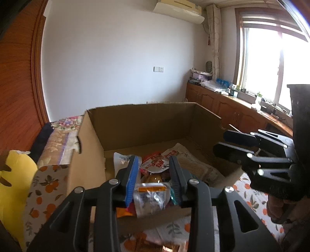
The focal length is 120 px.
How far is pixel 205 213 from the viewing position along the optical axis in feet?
0.15

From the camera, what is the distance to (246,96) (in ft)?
4.18

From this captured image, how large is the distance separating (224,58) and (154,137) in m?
2.03

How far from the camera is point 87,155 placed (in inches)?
6.56

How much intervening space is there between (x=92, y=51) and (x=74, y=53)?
0.28m

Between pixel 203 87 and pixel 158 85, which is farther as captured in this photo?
pixel 158 85

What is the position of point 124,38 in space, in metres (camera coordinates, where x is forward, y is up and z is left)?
(1.324, 1.317, 0.429)

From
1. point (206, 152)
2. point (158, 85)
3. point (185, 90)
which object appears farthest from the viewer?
point (185, 90)

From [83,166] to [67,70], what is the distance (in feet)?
6.07

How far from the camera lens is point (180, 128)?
1.167ft

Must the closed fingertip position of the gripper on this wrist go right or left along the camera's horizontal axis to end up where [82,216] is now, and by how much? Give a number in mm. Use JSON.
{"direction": "left", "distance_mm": 45}

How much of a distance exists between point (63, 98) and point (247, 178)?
215.3 cm

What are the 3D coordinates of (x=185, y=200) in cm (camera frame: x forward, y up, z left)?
(6.5, -4.7, -2.1)

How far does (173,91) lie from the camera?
2054 mm

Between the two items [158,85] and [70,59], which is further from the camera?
[158,85]

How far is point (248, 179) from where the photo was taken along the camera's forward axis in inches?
9.06

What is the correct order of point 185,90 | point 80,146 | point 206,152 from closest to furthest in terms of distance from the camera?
point 80,146
point 206,152
point 185,90

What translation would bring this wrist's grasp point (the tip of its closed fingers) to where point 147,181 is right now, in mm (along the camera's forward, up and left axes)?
(78, -64, 13)

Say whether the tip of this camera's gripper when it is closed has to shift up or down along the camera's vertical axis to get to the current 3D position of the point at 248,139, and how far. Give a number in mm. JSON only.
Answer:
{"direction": "up", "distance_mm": 19}

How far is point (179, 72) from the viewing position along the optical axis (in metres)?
1.90

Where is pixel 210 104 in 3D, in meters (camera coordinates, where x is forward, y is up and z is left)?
(1.591, 0.359, -0.835)

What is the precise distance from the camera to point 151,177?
8.31 inches

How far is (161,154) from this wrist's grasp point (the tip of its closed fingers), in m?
0.18

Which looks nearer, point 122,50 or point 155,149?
point 155,149

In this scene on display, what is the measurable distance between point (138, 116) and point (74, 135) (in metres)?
0.70

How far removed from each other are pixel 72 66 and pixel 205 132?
1.87 metres

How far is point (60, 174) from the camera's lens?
207mm
